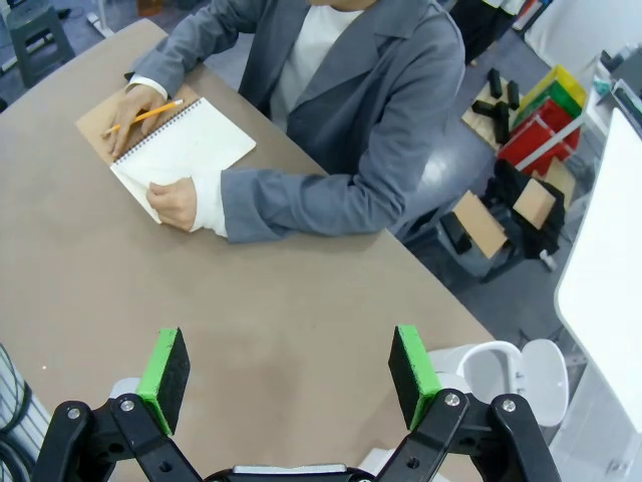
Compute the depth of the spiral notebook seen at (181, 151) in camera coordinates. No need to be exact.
Approximately 0.56 metres.
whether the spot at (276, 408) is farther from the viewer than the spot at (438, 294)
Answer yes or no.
No.
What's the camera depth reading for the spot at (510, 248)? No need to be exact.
Approximately 1.40 metres.
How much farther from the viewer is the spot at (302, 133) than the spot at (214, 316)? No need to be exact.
Approximately 0.16 metres.
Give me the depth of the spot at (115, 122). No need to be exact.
Approximately 0.52 metres.
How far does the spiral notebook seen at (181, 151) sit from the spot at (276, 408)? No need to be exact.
Approximately 0.43 metres.
